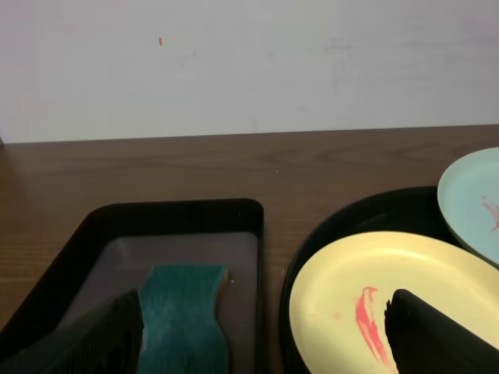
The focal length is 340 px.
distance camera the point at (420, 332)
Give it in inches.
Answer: Somewhere near 3.0 inches.
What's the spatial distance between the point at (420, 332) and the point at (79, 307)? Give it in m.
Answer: Roughly 0.311 meters in a straight line.
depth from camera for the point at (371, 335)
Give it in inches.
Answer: 10.0 inches, roughly.
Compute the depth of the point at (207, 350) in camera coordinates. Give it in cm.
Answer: Close to 23.1 centimeters.
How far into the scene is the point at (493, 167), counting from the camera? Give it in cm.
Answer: 37.9 centimeters or so.
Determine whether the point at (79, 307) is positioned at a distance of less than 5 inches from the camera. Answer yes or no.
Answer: No.
